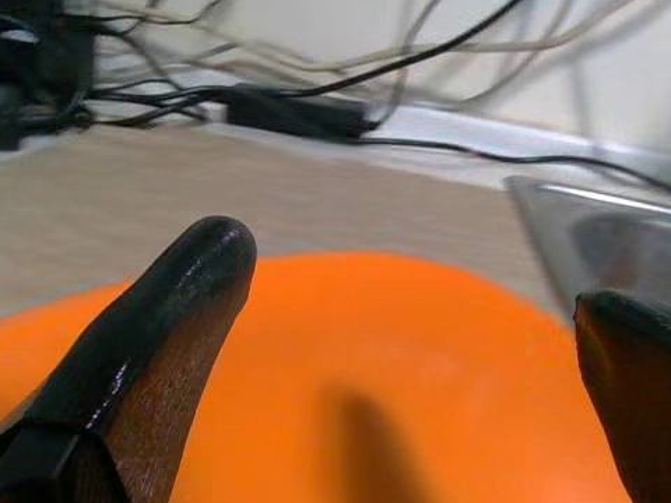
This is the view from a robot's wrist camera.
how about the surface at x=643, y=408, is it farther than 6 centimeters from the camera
Yes
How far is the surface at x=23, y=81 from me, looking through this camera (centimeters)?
47 centimeters
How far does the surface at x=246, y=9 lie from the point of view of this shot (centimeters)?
55 centimeters
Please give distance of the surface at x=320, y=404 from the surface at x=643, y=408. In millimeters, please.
86 millimeters
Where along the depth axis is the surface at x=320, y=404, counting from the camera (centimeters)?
15 centimeters
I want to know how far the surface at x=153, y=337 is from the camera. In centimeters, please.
7 centimeters
